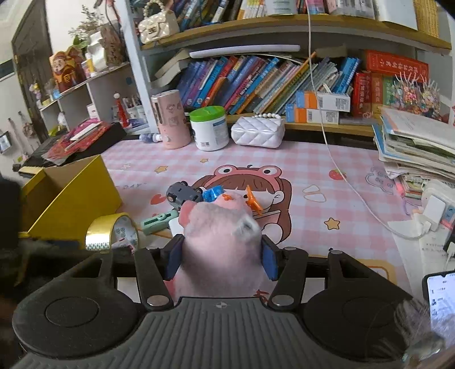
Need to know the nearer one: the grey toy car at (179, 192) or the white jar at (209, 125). grey toy car
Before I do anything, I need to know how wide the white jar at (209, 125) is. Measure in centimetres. 8.7
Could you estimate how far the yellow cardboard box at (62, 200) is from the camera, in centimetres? 26.5
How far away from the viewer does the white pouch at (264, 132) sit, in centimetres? 47.6
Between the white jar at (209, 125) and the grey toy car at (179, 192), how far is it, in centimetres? 23.2
